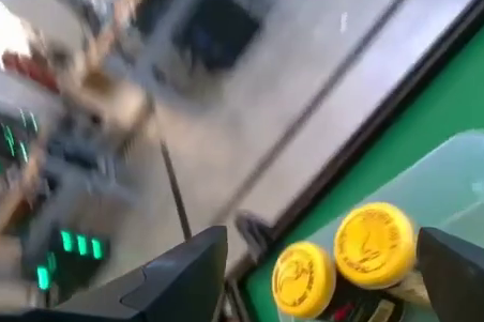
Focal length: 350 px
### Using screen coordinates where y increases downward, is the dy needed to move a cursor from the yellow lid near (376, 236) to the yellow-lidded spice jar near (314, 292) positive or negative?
positive

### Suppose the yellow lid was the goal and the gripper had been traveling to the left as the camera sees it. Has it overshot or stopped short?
overshot

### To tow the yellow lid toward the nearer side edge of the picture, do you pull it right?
yes

